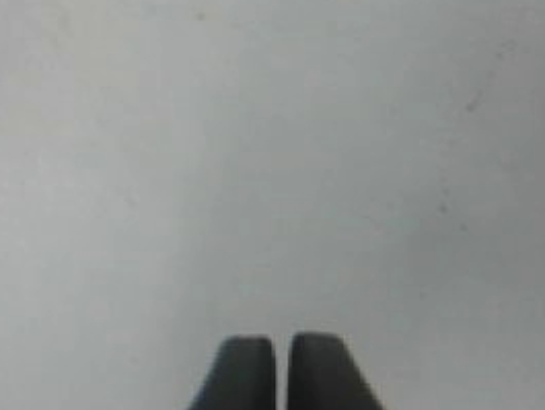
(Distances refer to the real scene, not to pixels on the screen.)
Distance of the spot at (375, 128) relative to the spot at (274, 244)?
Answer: 3.3 centimetres.
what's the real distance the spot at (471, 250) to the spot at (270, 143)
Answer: 4.8 centimetres.
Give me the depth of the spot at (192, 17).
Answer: 21.2 centimetres.
